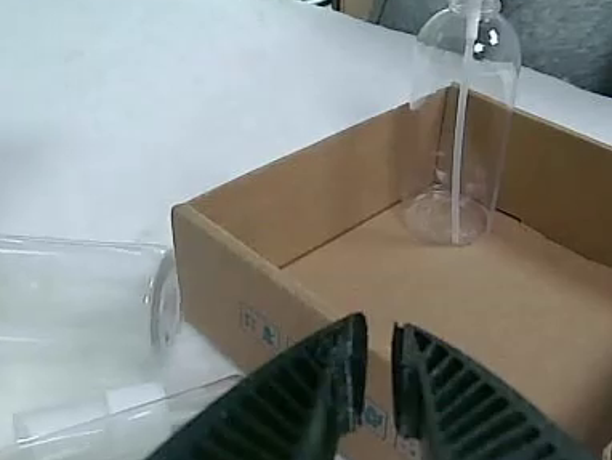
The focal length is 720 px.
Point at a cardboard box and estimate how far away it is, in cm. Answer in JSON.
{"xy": [609, 284], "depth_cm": 30.7}
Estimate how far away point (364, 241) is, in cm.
31.5
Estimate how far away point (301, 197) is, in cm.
28.4
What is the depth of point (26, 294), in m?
0.277
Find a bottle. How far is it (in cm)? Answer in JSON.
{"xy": [467, 45], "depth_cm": 26.6}
